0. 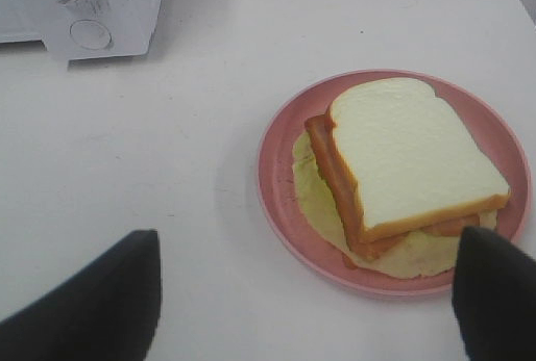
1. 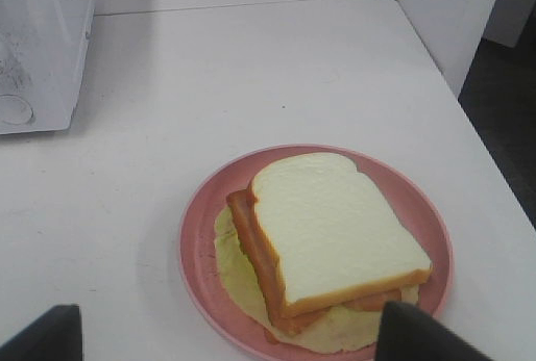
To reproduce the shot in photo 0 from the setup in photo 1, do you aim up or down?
Down.
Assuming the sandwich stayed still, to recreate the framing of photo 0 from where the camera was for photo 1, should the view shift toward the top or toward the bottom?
Toward the bottom.
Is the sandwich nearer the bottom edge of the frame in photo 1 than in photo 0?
Yes.
